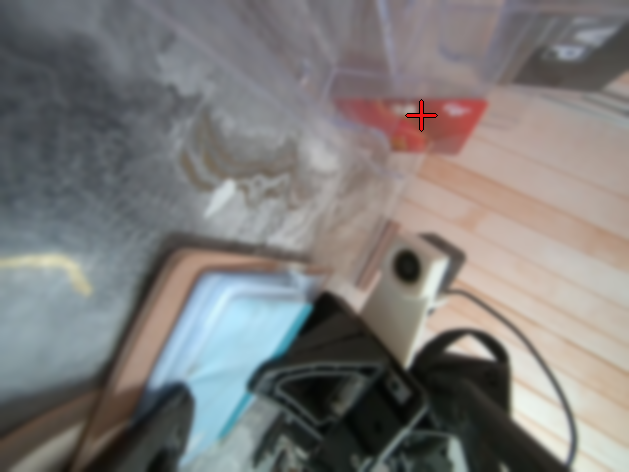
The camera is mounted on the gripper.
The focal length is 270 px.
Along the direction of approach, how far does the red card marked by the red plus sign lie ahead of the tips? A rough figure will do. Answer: 5cm
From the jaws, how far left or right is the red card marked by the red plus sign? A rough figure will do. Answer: right 4cm
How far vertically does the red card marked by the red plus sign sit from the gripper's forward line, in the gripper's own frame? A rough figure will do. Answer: up 8cm
